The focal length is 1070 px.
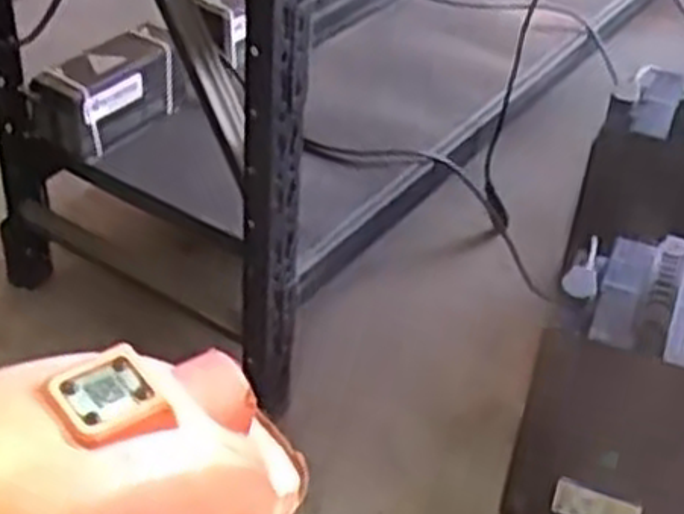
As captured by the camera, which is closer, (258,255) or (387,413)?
(258,255)

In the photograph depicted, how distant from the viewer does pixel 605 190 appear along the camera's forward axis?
1.22m

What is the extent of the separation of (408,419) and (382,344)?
99 millimetres

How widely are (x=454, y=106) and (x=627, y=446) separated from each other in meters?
0.63

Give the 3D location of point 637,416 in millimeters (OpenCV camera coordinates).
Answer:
(260, 140, 945)

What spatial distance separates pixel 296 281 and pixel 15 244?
1.331 feet

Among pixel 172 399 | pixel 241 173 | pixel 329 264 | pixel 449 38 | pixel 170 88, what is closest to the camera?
pixel 172 399

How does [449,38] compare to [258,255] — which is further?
[449,38]

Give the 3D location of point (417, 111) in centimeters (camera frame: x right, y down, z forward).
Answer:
(10.2, -19.6, 145.3)

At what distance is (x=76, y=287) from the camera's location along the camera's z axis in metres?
1.34

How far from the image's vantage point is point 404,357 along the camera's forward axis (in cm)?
120.9

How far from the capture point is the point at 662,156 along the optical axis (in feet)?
3.92

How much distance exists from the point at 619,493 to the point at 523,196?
0.54 metres

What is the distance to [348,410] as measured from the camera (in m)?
1.16

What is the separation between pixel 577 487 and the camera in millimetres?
1012

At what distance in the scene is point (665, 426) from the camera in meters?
0.94

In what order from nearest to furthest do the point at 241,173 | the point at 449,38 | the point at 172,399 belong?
1. the point at 172,399
2. the point at 241,173
3. the point at 449,38

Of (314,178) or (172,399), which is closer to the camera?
(172,399)

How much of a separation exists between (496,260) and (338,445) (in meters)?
0.33

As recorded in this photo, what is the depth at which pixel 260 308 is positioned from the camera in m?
1.04

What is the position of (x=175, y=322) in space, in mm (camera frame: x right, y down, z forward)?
(-212, 83, 1364)

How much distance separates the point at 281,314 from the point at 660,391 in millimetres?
361

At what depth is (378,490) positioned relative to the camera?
1093mm
